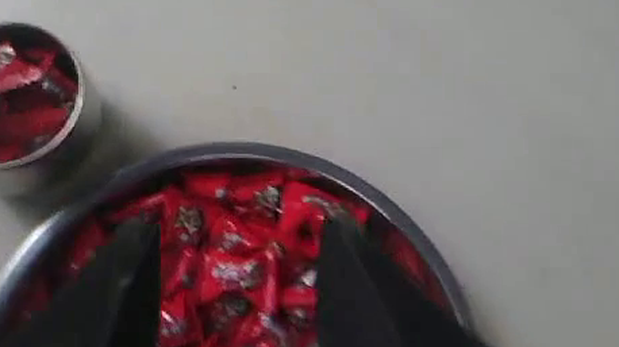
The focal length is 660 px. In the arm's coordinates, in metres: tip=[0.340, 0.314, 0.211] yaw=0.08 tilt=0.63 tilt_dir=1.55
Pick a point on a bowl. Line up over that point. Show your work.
Bowl: pixel (29, 173)
Spot straight below the gripper: (200, 269)
Offset right in the image ≈ -0.076 m
Offset up in the image ≈ 0.038 m
Image right, in the arm's axes = (cos(yaw), sin(yaw)) = (cos(0.08), sin(0.08)) = (0.997, 0.080)
Image up, in the arm's axes = (-sin(yaw), cos(yaw)) = (-0.080, 0.997)
Move = offset right × image right + offset up × image up = -0.076 × (0.997, 0.080) + 0.038 × (-0.080, 0.997) = (-0.079, 0.032) m
Goal = tip + move = (0.340, 0.314) + (-0.079, 0.032) = (0.261, 0.346) m
Length of the move = √((-0.079)² + 0.032²) = 0.085 m
Already lined up (within 0.02 m)? 0.085 ≥ 0.02, so no
